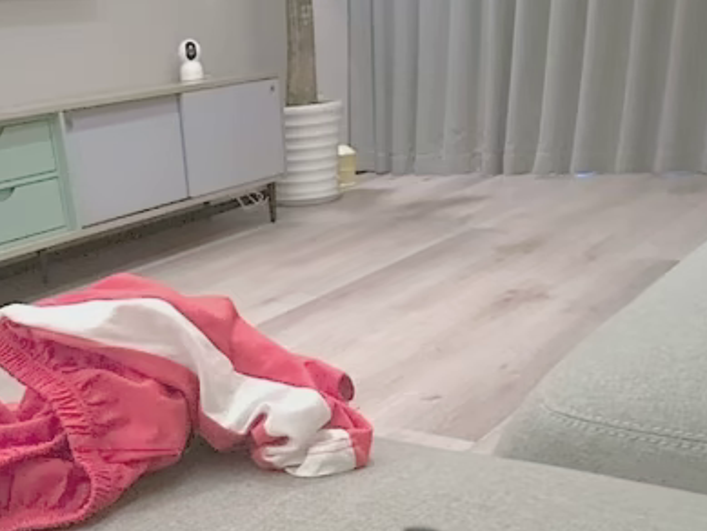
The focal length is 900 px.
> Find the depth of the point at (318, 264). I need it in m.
About 2.69 meters.
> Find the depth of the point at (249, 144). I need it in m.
About 3.25 meters.
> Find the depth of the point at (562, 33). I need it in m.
About 3.89 meters.
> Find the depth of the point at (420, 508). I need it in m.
About 0.41 meters.
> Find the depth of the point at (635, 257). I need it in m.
About 2.50 meters.
